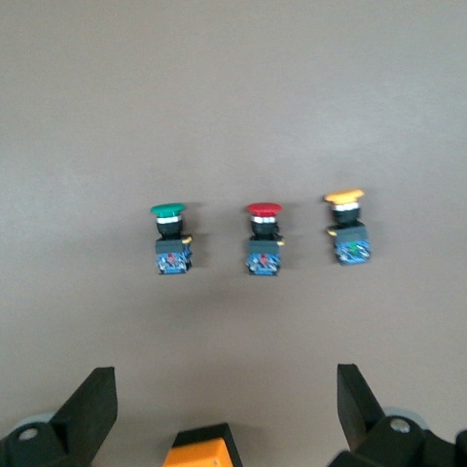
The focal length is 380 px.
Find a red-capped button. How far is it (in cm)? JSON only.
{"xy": [261, 209], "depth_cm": 40.0}
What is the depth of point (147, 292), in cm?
46.1
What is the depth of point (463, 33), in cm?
37.8
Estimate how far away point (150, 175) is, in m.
0.439
